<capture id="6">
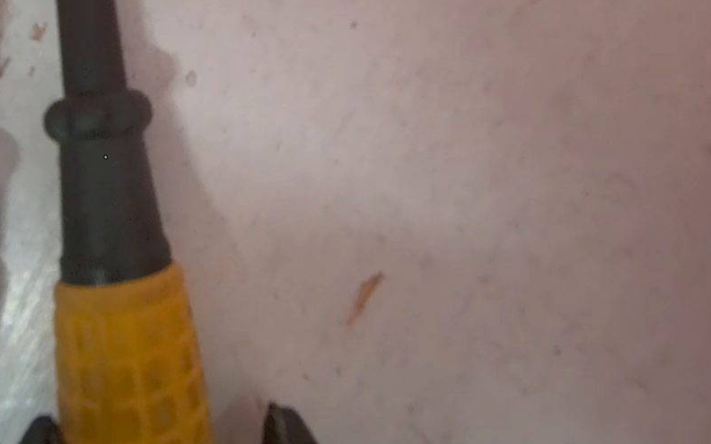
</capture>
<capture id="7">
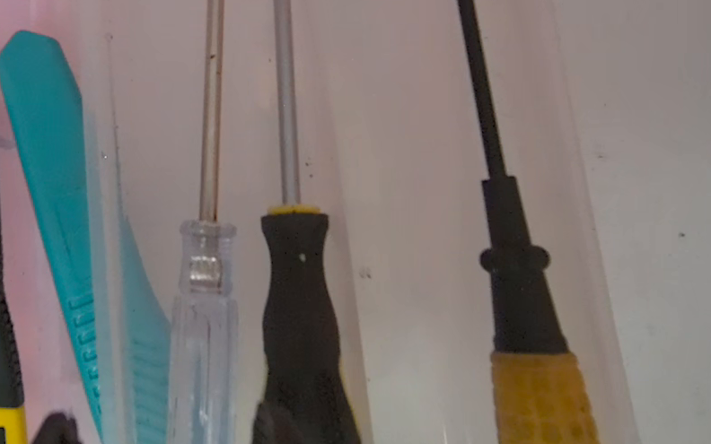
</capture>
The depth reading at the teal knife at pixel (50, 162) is 18 cm.
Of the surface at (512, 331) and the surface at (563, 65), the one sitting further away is the surface at (563, 65).
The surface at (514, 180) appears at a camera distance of 19 cm.
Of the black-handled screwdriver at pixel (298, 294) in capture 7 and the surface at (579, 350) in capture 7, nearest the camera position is the black-handled screwdriver at pixel (298, 294) in capture 7.
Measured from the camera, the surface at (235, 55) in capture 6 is 9 cm away.
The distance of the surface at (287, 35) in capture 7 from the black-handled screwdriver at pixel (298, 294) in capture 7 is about 7 cm.
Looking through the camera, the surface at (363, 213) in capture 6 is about 10 cm away.
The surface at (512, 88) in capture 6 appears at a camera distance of 10 cm.
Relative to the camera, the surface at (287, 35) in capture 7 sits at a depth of 17 cm.
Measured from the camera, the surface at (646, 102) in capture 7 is 34 cm away.
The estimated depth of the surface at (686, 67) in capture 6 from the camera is 11 cm.
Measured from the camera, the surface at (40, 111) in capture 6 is 9 cm away.
